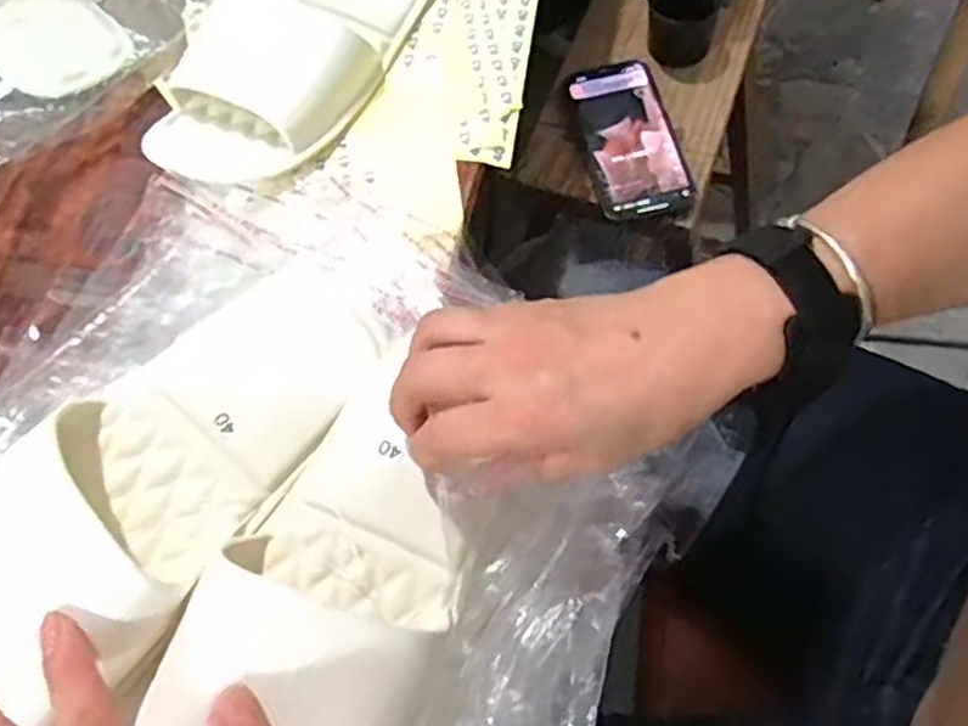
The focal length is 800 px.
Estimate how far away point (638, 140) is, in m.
0.67
